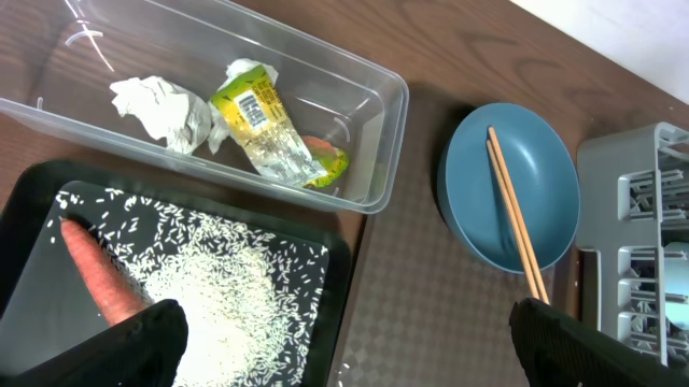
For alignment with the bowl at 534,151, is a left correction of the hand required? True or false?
False.
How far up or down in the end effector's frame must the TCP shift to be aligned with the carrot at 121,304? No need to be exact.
The gripper should go 13 centimeters down.
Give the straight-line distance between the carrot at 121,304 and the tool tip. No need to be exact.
Approximately 26 centimeters.
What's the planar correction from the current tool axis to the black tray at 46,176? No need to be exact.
You'd move 25 centimeters left and 4 centimeters down.
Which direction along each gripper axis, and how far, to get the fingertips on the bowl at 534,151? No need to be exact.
It's 25 centimeters right, 8 centimeters down and 37 centimeters forward in the gripper's frame.
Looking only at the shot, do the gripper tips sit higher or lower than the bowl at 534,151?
The gripper tips are lower in the shot.
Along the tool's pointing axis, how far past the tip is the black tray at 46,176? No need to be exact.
About 20 centimeters.
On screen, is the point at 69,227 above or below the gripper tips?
In the image, the point at 69,227 is above the gripper tips.
